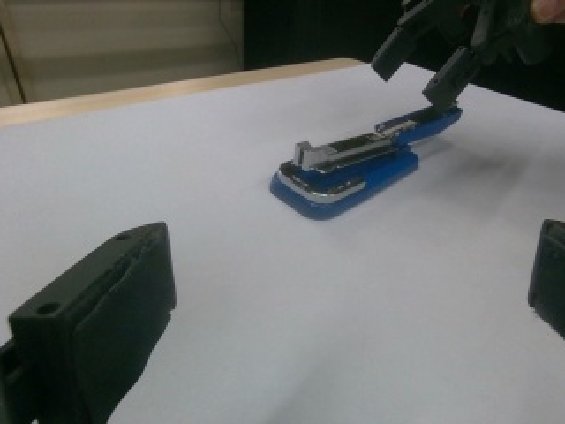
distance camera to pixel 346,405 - 0.156 m
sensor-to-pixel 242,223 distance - 0.250 m
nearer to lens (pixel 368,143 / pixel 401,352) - Pixel 401,352
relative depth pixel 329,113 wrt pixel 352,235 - 0.172 m
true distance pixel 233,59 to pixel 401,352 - 1.577 m
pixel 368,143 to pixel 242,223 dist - 0.116 m
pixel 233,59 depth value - 1.574 m
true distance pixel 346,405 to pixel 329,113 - 0.324 m
